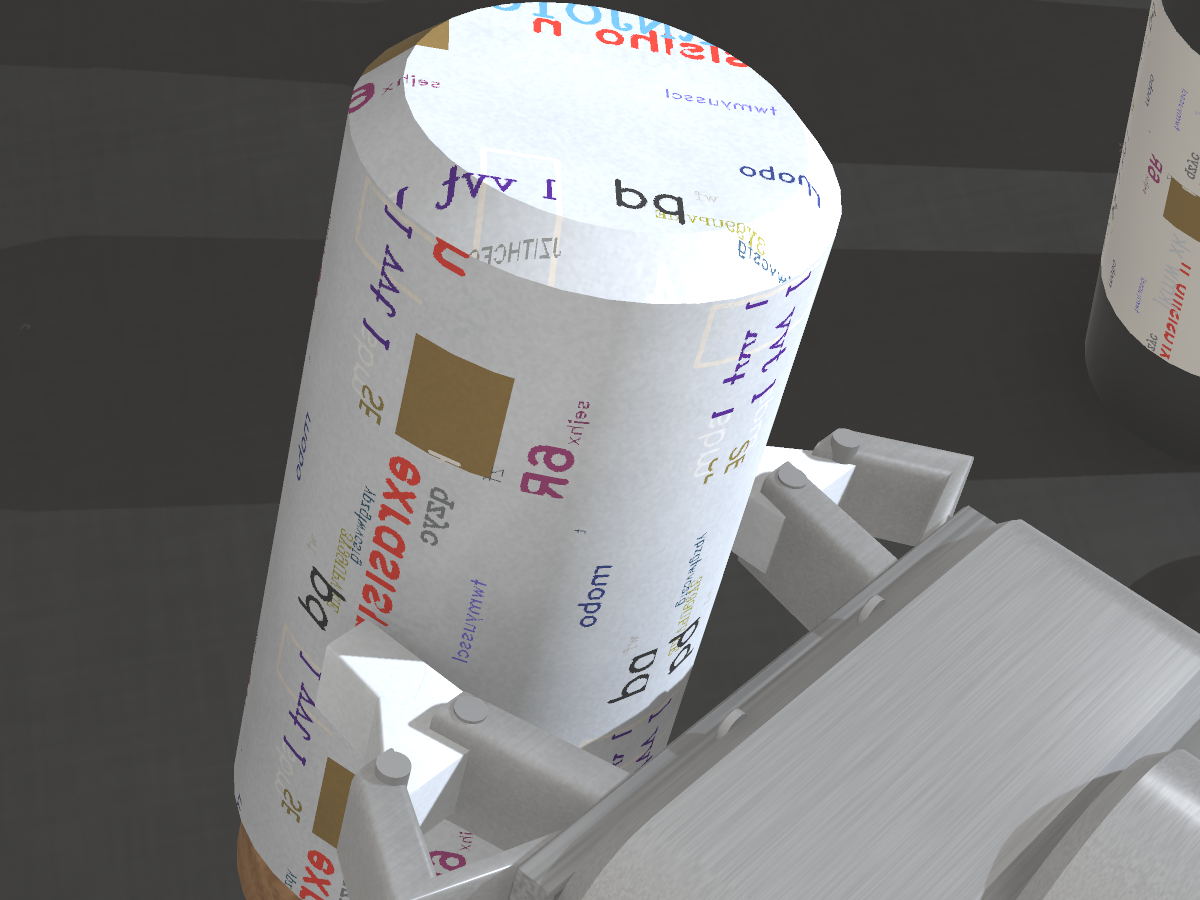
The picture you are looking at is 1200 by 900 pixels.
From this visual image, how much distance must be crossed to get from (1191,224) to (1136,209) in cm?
2.4

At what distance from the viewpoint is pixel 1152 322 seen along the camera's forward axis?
72.7 cm

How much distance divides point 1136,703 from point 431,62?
127mm

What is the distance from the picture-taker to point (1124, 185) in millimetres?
716

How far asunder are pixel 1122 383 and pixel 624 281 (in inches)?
19.23

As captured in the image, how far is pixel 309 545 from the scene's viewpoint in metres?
0.34

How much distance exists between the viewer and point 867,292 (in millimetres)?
805

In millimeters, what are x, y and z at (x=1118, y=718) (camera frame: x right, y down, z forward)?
(70, 36, 332)

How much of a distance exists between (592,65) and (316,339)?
0.05 meters

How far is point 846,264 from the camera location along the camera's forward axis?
81.3 centimetres

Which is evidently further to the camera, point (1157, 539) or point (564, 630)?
point (1157, 539)

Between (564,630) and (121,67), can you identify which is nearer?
(564,630)

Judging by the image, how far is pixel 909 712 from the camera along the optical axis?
0.32 metres

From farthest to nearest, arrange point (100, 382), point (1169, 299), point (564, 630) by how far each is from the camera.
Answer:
1. point (100, 382)
2. point (1169, 299)
3. point (564, 630)

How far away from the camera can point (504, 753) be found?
1.042 feet

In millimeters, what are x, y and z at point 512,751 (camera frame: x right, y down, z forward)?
(-11, 39, 317)

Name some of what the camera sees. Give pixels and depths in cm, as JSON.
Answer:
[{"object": "jar", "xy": [528, 394], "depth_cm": 30.4}]

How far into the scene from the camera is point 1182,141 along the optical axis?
0.67m
